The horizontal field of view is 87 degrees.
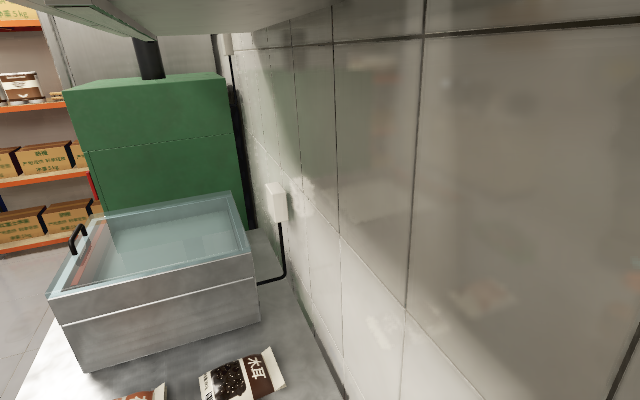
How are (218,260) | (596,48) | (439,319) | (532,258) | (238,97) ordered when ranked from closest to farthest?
(596,48) → (532,258) → (439,319) → (218,260) → (238,97)

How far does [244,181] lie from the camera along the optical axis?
1.998m

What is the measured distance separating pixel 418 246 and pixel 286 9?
1.170ft

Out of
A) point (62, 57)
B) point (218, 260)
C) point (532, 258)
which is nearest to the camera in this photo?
point (532, 258)

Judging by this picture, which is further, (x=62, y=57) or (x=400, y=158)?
(x=62, y=57)

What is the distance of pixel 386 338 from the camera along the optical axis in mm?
486

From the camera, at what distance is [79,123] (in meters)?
1.231

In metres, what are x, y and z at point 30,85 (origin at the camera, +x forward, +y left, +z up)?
(2.555, 2.176, 0.861)

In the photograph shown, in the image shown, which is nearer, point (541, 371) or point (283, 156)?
point (541, 371)

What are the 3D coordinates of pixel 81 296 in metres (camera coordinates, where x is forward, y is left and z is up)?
(0.715, 0.501, -0.203)

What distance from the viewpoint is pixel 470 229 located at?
0.928 ft

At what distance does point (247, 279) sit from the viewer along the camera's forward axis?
84.3cm

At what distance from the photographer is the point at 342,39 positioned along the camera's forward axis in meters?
0.438

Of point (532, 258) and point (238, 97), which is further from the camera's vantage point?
point (238, 97)

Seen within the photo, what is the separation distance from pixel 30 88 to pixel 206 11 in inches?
118.32

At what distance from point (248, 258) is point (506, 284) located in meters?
0.650

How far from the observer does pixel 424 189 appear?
13.09 inches

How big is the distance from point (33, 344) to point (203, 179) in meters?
1.615

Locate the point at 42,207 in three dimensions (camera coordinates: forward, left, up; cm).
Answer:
(312.8, 255.3, -6.9)

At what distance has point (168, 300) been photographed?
788 millimetres

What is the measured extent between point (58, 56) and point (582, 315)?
2.289 m

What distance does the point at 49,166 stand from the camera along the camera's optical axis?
2.866 meters

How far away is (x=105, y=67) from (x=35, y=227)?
2033 mm
